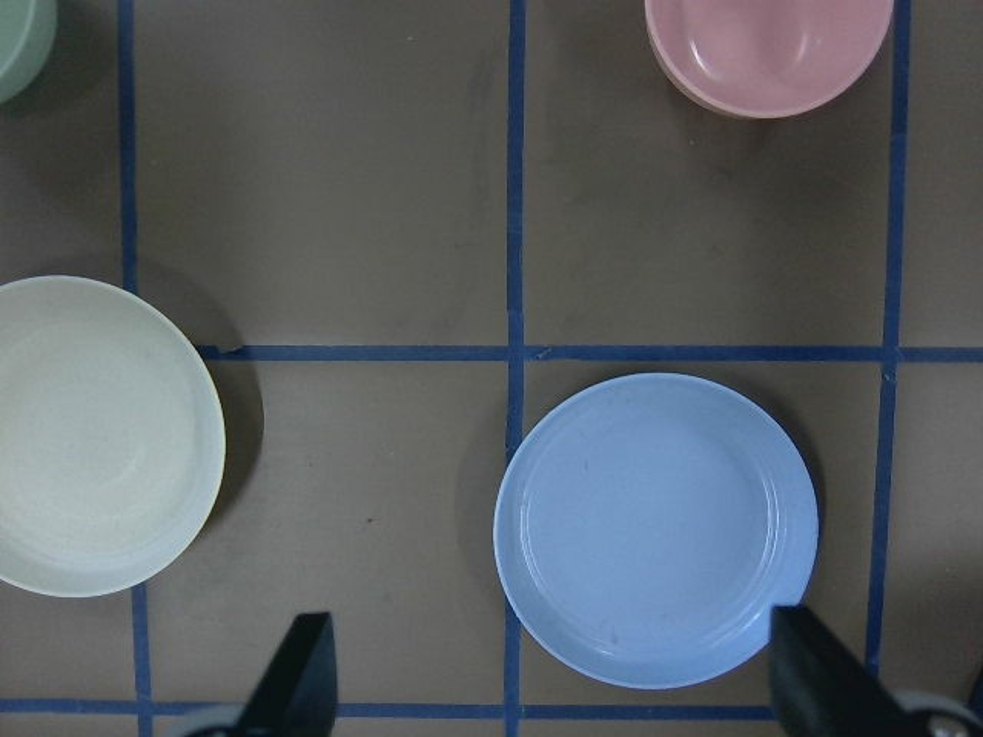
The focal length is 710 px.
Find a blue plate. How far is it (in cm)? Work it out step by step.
Pixel: (656, 522)
Edges: (555, 656), (753, 404)
Apparent size = sqrt((753 - 555)^2 + (656 - 404)^2) = 320 px
Physical size: about 20.4 cm
Depth = focal length * physical size / apparent size = 710 * 20.4 / 320 = 45.3 cm
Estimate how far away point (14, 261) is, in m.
0.456
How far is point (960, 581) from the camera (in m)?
0.468
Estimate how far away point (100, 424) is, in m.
0.456
